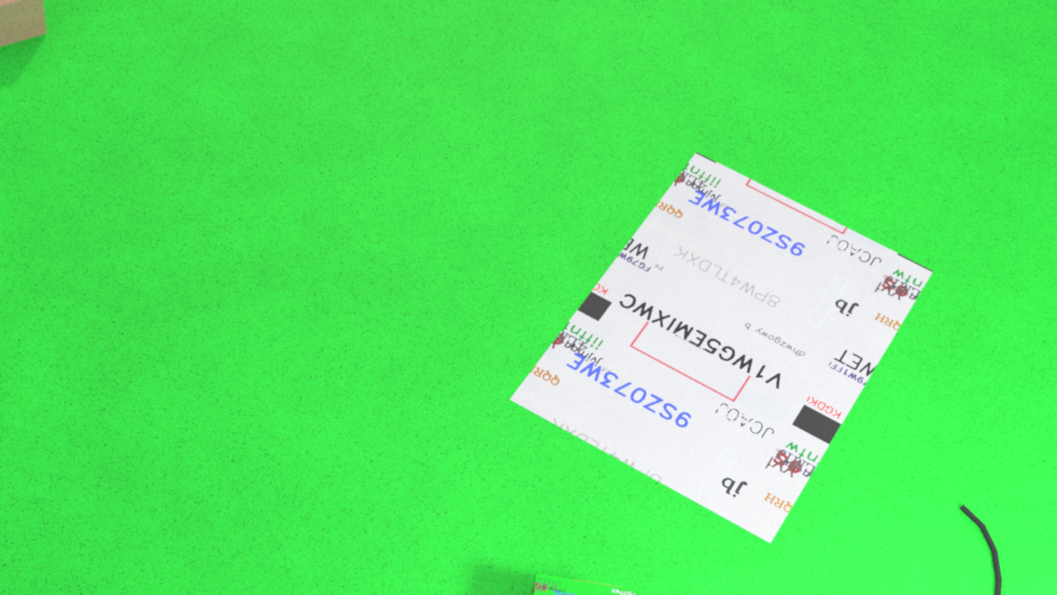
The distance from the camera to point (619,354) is 1.4 meters.
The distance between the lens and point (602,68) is 1.6 meters.
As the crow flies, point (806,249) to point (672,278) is 0.1 meters.
